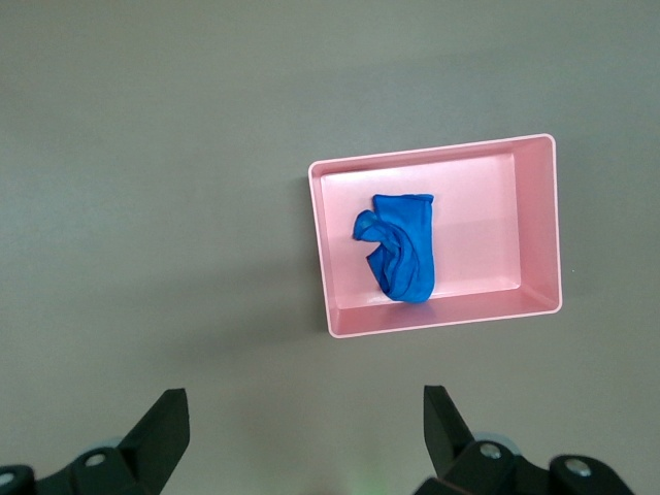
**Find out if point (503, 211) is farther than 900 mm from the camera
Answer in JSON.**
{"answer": false}

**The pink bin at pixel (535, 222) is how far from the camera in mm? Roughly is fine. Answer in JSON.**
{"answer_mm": 573}

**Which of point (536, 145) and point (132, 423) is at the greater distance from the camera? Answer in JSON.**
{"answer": "point (132, 423)"}

